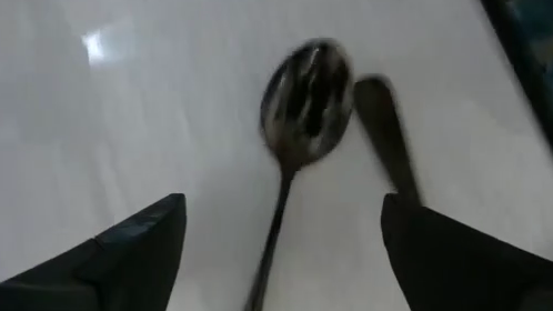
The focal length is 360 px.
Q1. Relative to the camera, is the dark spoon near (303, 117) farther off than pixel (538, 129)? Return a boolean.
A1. false

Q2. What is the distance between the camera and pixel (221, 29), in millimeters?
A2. I'd estimate 169 mm.

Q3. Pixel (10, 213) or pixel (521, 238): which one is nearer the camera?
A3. Looks like pixel (10, 213).

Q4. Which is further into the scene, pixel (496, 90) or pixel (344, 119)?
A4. That's pixel (496, 90).

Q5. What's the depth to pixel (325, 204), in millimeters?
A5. Pixel (325, 204) sits about 166 mm away.

